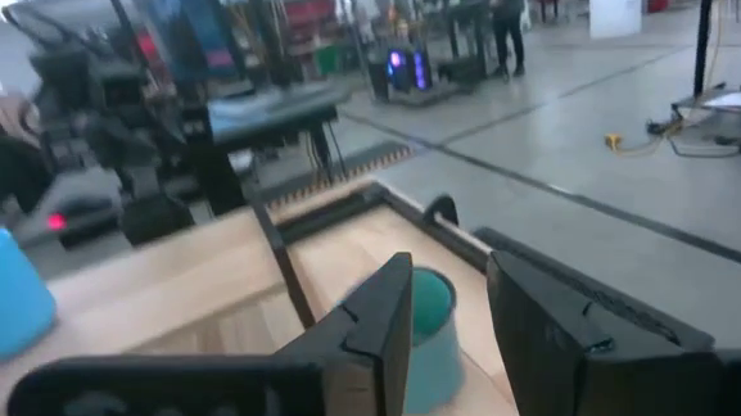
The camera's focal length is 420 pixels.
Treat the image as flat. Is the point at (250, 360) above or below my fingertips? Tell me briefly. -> The point at (250, 360) appears below the fingertips in the image.
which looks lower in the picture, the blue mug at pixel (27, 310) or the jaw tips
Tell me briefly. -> In the picture, the blue mug at pixel (27, 310) appears lower than the jaw tips.
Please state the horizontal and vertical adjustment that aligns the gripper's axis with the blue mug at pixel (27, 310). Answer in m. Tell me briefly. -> It's 0.329 meters left and 0.156 meters down.
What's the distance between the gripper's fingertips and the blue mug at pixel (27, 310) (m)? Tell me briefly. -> The blue mug at pixel (27, 310) is 0.411 meters away.
